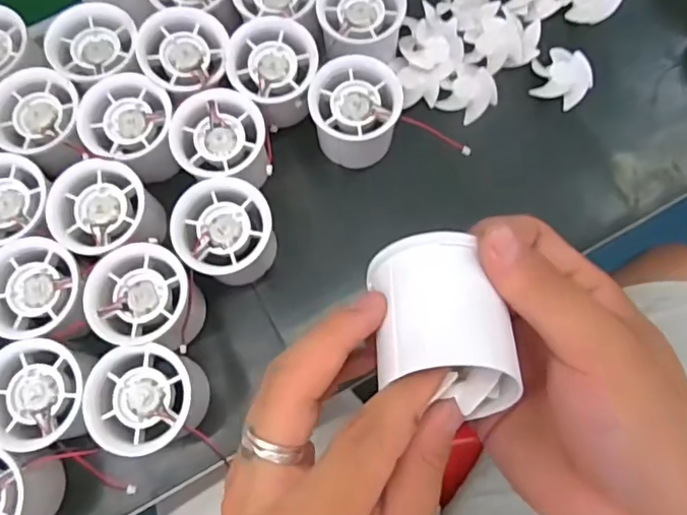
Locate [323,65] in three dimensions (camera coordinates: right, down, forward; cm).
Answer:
(-1.2, -11.9, 35.2)

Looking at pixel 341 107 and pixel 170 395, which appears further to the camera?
pixel 341 107

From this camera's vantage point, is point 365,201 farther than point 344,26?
Yes

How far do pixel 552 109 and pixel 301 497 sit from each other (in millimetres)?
318

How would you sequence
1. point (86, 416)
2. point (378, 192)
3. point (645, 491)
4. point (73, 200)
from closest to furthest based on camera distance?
1. point (645, 491)
2. point (86, 416)
3. point (73, 200)
4. point (378, 192)

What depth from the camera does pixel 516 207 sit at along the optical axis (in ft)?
1.406

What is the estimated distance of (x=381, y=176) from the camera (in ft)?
1.475

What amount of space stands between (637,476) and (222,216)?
0.793 ft

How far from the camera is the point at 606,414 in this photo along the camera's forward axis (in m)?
0.206

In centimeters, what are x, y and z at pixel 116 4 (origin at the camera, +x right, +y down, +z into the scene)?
(-14.5, -16.2, 35.9)

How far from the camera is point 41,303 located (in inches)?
13.12

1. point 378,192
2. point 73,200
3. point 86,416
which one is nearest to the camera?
point 86,416

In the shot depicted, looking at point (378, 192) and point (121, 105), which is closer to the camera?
point (121, 105)

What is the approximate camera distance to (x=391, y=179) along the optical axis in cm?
45.0

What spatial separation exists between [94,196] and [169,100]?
74mm

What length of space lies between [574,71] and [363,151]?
0.156 meters

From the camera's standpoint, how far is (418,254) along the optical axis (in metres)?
0.221

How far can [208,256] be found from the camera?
335 mm

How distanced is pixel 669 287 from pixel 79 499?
504 millimetres

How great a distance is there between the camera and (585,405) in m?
0.208

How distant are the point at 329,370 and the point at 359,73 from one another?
214 mm

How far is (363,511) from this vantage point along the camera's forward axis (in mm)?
188

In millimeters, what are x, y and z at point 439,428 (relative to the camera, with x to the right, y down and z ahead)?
(34, 61, 211)
